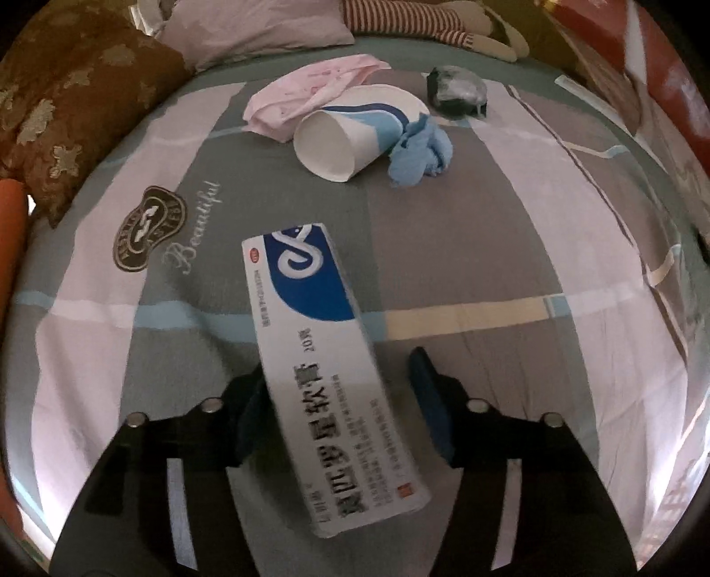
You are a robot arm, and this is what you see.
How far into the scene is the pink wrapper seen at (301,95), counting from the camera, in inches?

7.3 in

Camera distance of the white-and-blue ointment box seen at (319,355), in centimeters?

10.3 cm

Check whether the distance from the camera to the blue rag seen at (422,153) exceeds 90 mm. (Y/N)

Y

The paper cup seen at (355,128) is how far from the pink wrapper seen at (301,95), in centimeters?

8.8 cm

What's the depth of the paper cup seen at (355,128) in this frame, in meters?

0.143 m

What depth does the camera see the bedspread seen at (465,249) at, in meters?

0.150 m

